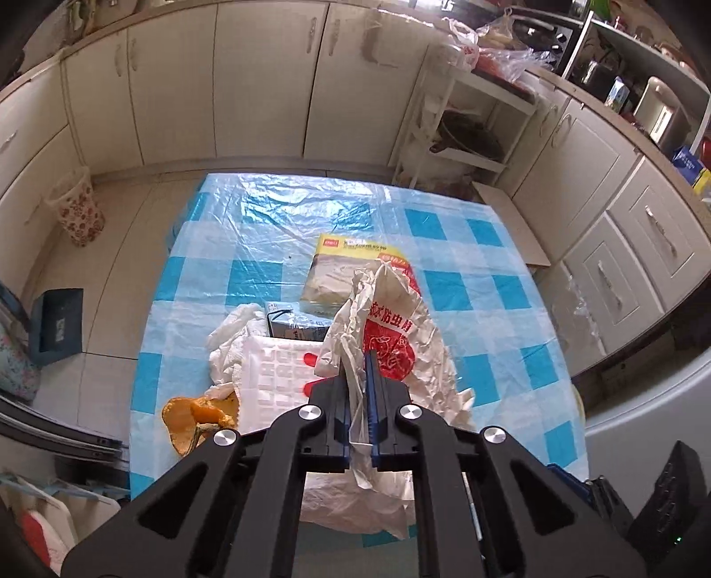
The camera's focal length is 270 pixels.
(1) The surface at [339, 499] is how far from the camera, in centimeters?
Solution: 9.7 cm.
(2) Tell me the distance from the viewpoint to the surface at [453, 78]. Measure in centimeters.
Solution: 58.6 cm.
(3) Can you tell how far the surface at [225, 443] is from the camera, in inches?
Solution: 2.4 in.
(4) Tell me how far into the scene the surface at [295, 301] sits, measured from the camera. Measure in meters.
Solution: 0.240 m.
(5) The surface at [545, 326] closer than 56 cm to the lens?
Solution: Yes.
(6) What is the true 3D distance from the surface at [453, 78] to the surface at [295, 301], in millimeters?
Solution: 791 mm.
